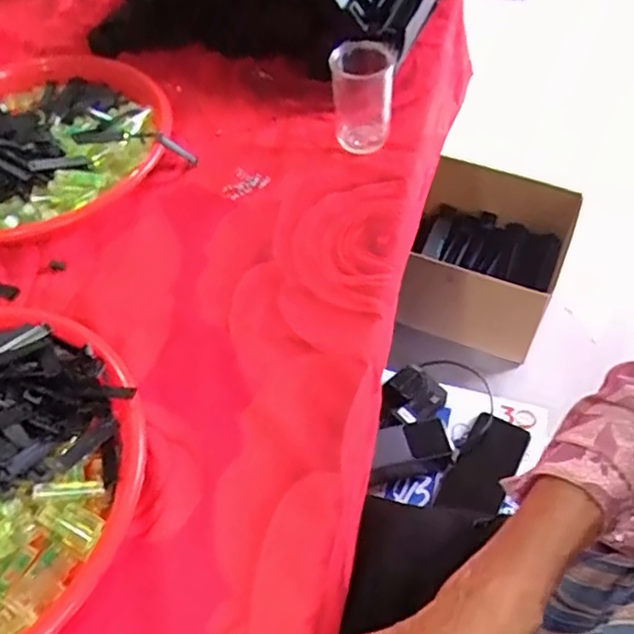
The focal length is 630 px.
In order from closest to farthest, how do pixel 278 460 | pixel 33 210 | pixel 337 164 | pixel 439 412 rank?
pixel 278 460
pixel 33 210
pixel 337 164
pixel 439 412

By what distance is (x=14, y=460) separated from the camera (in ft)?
1.22

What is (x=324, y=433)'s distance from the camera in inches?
16.04

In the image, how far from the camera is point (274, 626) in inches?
13.43

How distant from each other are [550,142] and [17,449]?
0.76 m

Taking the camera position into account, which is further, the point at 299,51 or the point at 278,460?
the point at 299,51

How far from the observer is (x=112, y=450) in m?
0.40

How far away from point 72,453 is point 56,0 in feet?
2.07

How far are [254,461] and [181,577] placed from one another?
8.1cm

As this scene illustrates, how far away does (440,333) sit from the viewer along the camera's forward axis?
0.96 meters

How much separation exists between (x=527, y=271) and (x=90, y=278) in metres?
0.90

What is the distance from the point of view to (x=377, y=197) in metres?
0.54

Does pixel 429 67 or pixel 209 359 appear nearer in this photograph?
pixel 209 359

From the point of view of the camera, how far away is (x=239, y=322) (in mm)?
464

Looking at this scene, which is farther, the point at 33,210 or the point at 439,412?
the point at 439,412

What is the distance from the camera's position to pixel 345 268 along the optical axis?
492 millimetres

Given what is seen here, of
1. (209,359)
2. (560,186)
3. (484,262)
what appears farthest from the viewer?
(484,262)

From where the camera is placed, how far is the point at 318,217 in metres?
0.52

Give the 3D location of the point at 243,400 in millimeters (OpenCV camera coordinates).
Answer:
(-51, 57, 431)

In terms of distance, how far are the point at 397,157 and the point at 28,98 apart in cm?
38.9

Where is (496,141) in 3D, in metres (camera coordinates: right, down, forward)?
(0.259, -0.254, 0.903)

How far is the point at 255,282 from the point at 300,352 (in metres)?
0.07

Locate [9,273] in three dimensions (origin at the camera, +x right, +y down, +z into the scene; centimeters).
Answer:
(-24.8, -3.5, 50.6)
